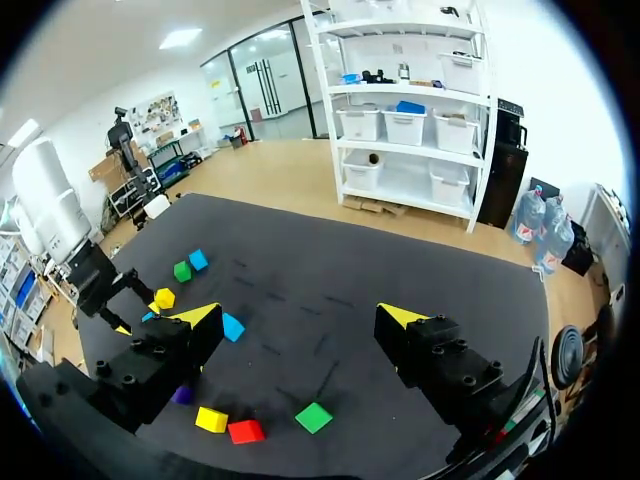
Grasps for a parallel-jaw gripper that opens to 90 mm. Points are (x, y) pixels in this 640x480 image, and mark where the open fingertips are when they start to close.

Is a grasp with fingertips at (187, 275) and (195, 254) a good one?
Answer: No

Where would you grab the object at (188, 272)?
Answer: [[175, 279], [195, 269]]

